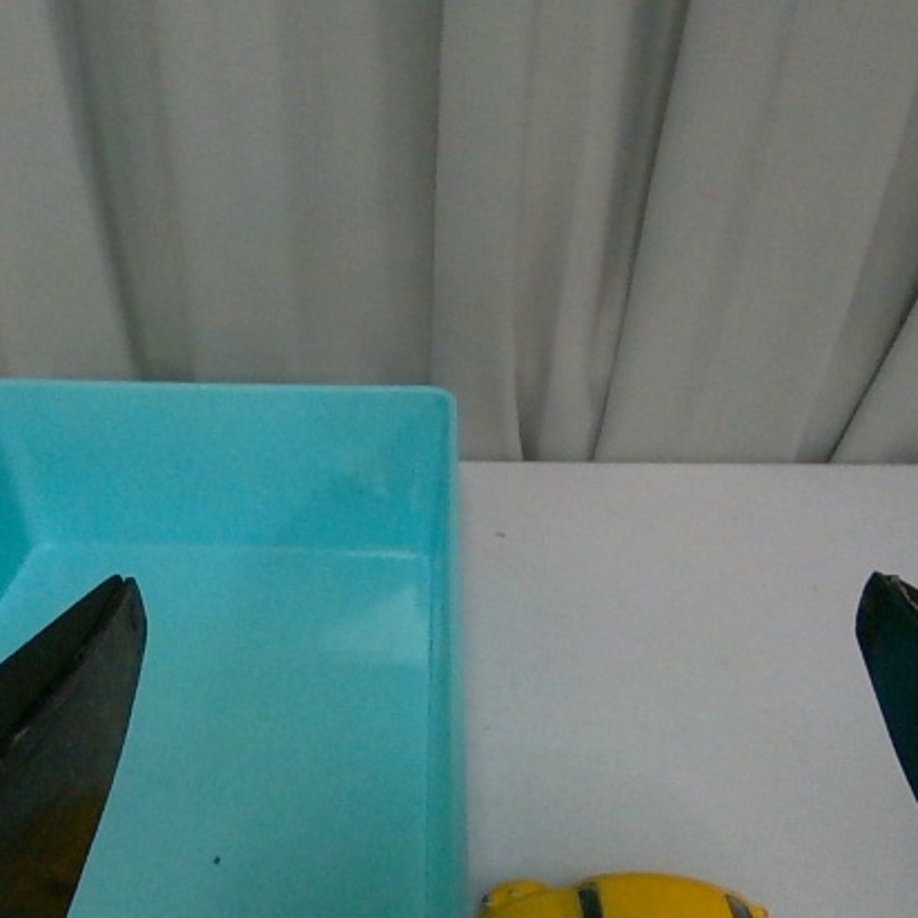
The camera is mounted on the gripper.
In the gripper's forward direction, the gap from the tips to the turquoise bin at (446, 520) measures 22 cm.
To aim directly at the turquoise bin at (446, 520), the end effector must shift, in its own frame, down.
